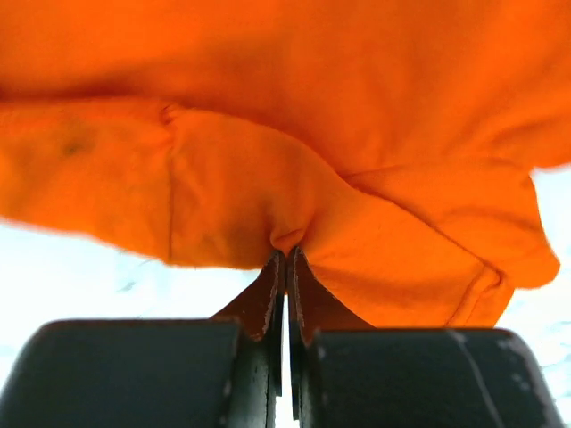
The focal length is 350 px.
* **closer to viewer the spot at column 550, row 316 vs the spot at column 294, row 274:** spot at column 294, row 274
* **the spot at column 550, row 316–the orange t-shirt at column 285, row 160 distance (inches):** 6.6
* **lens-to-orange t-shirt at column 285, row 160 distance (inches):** 5.1
